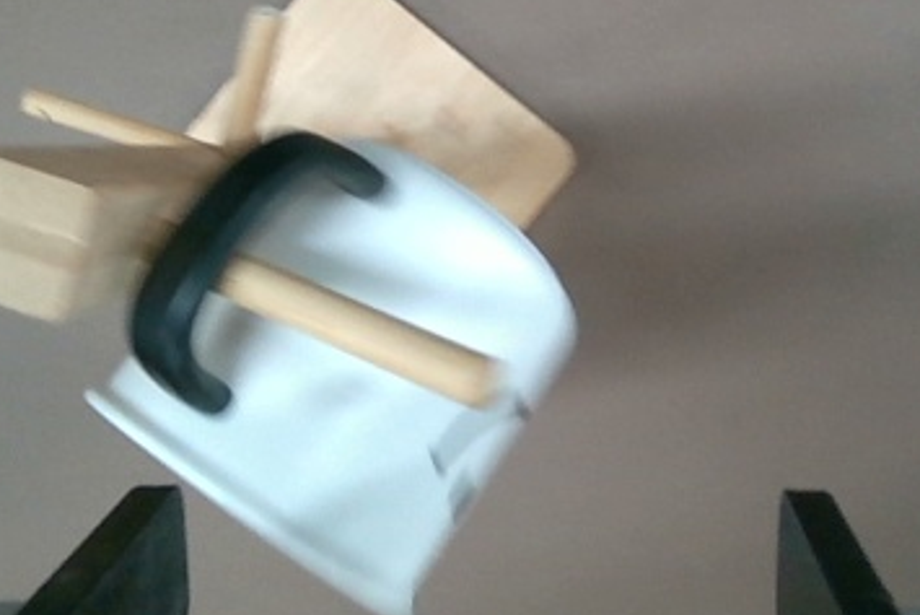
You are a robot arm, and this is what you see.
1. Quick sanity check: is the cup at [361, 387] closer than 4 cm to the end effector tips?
no
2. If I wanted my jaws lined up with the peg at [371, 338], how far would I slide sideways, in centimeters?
2.2 cm left
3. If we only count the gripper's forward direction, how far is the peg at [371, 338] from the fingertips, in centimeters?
2.5 cm
